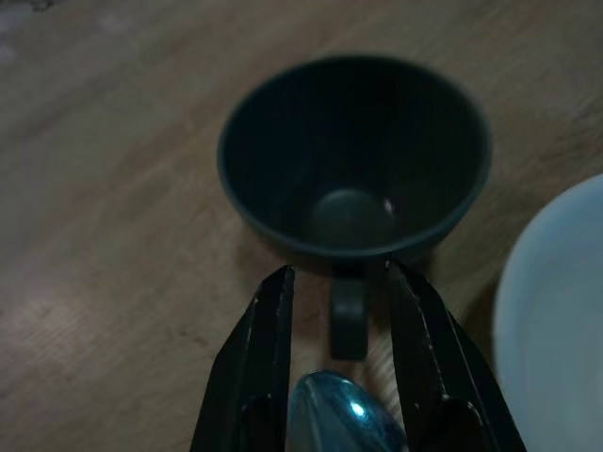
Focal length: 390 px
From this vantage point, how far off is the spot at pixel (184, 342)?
Looks like 18.8 cm.

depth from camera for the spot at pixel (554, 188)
It's roughly 20.3 cm from the lens.

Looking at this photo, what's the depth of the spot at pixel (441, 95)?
Looks like 15.8 cm.

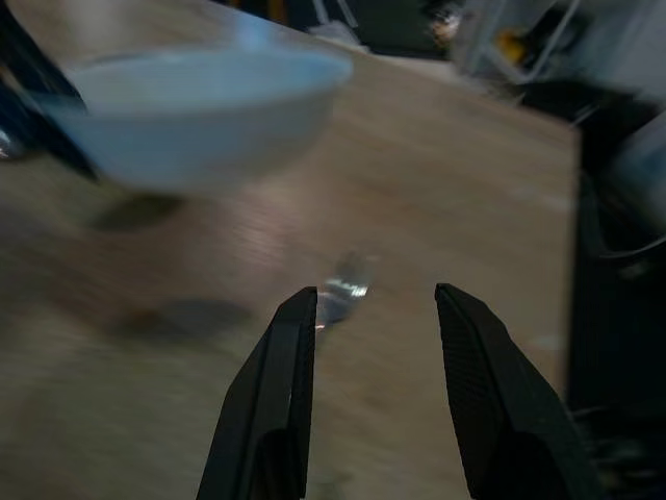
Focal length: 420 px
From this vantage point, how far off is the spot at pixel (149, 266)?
Looks like 26.4 cm.

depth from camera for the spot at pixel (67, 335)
It's roughly 21.7 cm from the lens.

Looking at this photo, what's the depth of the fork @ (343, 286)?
Looks like 28.1 cm.

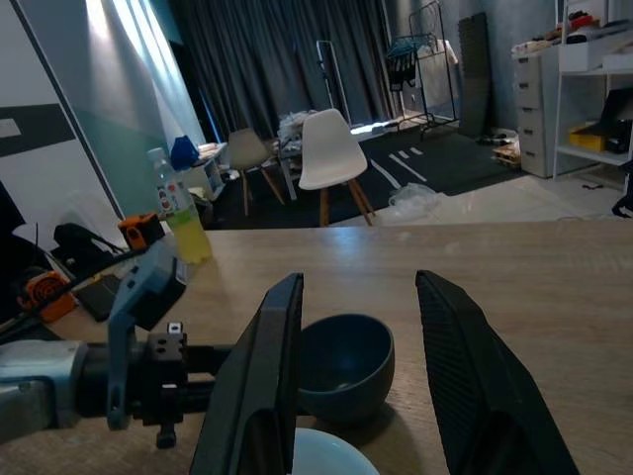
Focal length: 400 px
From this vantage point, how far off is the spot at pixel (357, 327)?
Looks like 34.6 cm.

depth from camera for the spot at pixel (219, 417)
It's roughly 6.5 cm from the lens.

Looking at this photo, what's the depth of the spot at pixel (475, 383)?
Looks like 6.9 cm.

